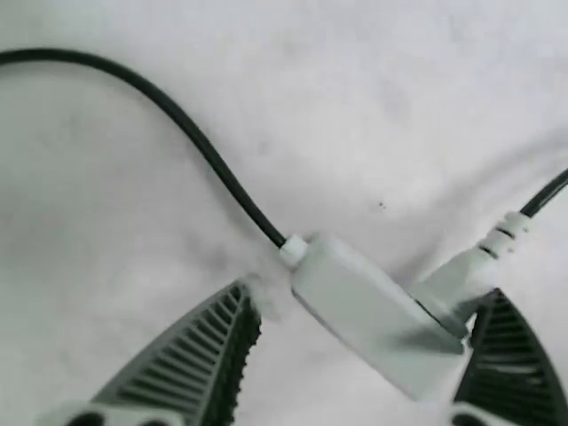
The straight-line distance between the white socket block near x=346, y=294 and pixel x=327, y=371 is 4.8 centimetres.
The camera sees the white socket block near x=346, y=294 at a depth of 10.9 centimetres.
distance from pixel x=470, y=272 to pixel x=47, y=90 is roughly 12.0 centimetres
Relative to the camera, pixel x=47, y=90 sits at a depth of 10.4 centimetres.
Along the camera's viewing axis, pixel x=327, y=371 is 14.2 centimetres out.
